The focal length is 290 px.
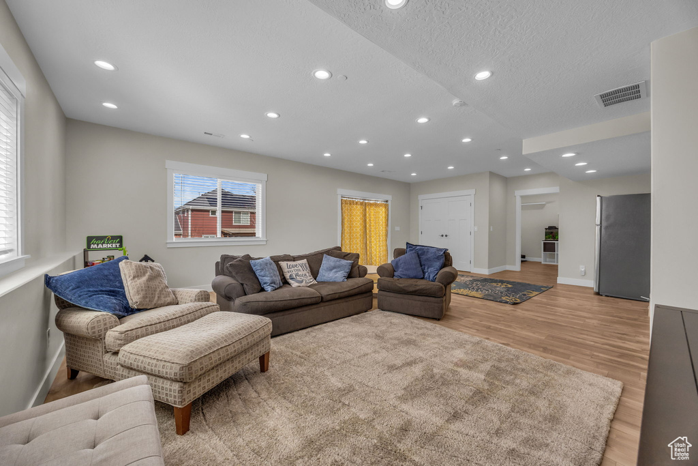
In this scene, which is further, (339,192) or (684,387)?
(339,192)

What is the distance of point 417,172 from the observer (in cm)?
704

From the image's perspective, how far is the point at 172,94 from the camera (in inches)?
120

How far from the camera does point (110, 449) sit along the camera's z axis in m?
0.90

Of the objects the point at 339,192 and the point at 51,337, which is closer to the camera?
the point at 51,337

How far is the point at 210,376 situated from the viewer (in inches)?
67.0

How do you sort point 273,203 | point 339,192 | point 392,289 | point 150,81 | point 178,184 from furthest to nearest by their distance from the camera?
point 339,192, point 273,203, point 178,184, point 392,289, point 150,81

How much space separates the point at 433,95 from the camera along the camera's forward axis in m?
3.05

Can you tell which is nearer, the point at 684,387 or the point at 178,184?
the point at 684,387

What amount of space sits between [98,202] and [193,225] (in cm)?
124

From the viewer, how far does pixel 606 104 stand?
114 inches

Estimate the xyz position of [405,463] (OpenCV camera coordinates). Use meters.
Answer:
(0.27, 1.10, 1.37)

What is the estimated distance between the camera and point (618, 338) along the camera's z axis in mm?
2996

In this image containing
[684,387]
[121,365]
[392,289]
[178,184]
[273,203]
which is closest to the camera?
[684,387]

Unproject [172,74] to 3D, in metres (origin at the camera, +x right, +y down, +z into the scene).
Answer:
(-1.63, -1.46, 2.64)

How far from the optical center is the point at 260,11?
1915mm

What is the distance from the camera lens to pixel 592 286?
5676mm

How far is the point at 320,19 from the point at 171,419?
272cm

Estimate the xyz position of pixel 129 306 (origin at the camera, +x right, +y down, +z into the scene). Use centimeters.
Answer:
(-169, 56, 221)

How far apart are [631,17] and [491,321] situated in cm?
298

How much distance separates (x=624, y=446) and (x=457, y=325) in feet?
6.17

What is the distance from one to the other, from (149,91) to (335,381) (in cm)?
337

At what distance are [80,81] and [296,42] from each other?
7.65ft
